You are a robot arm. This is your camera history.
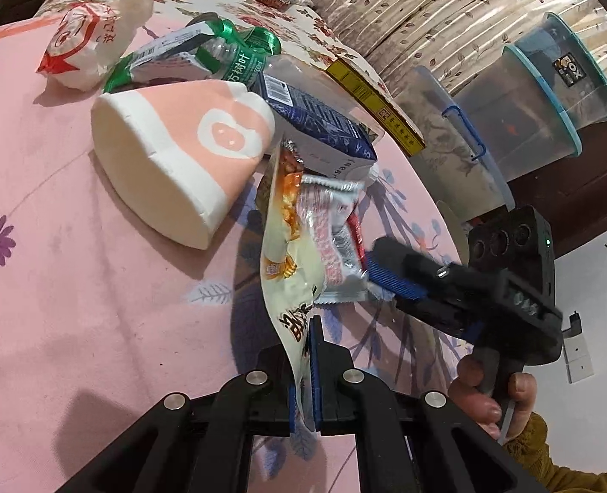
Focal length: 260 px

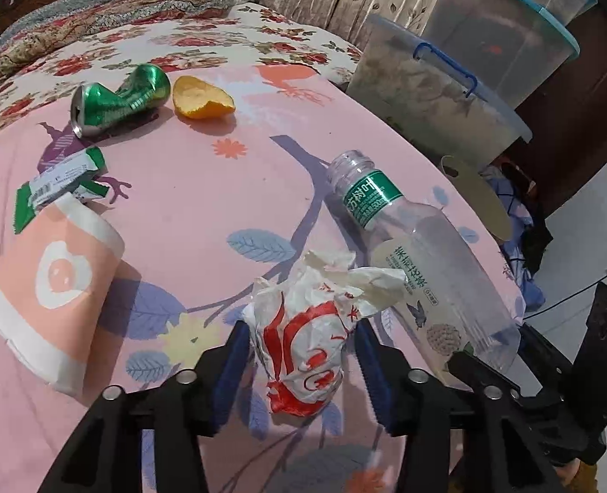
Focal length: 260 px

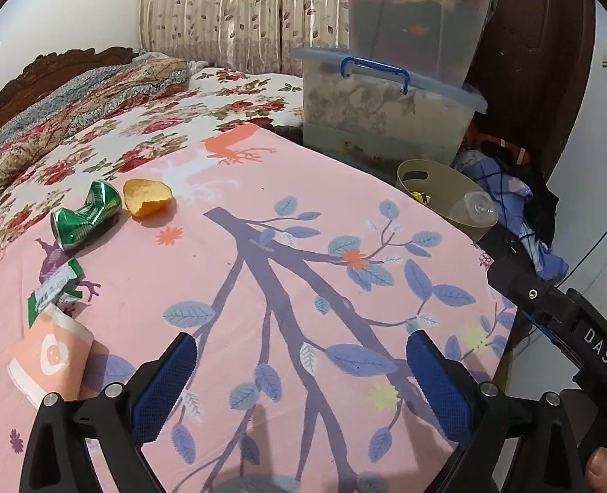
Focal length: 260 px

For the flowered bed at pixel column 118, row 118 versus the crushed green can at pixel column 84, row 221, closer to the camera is the crushed green can.
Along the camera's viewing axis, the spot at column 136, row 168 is 419 mm out.
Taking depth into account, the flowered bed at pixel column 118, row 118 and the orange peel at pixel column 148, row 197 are 1086 mm apart.
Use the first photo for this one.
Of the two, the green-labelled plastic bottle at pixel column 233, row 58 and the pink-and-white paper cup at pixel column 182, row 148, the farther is the green-labelled plastic bottle.
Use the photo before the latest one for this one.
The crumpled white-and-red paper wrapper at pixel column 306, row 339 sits 103 mm from the camera.
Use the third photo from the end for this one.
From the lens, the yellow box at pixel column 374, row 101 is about 219 mm away.
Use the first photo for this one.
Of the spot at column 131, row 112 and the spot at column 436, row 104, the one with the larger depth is the spot at column 436, row 104.
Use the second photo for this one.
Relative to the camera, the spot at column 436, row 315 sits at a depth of 156 mm.
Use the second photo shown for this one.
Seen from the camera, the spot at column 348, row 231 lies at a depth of 220 mm.
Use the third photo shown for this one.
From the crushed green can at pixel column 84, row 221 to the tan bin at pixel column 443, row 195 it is 658 mm.
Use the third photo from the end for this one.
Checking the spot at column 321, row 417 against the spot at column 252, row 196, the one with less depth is the spot at column 321, row 417.
